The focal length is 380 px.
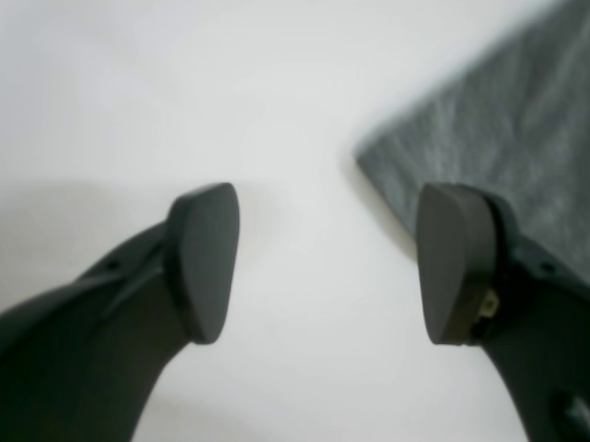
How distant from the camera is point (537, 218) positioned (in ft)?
0.523

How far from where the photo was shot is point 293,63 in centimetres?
18.1

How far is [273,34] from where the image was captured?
0.182m

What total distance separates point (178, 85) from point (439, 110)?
0.131 m

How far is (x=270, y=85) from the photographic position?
0.187 m

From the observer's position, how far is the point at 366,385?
0.661ft

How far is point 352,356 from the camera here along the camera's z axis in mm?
201

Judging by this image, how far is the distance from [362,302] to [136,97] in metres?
0.161

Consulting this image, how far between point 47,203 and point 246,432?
182 millimetres

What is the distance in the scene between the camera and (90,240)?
9.39 inches

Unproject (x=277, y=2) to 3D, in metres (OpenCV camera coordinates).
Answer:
(-0.008, -0.102, 0.178)

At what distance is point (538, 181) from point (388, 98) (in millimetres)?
77

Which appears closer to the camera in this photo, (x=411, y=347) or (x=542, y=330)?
(x=542, y=330)

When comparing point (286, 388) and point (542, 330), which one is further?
point (286, 388)

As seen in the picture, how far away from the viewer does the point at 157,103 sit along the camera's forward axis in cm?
20.8

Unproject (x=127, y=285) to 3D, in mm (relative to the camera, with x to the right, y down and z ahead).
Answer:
(-32, 13, 76)

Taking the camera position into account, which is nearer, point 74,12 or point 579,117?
point 579,117

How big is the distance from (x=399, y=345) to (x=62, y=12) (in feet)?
0.815

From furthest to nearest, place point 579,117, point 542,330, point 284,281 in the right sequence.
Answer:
point 284,281 > point 579,117 > point 542,330

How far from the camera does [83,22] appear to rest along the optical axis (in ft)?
0.687

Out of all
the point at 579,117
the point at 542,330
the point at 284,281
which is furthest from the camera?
the point at 284,281

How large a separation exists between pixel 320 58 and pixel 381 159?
0.180 feet

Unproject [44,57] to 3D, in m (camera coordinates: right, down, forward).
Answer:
(-0.135, -0.089, 0.221)
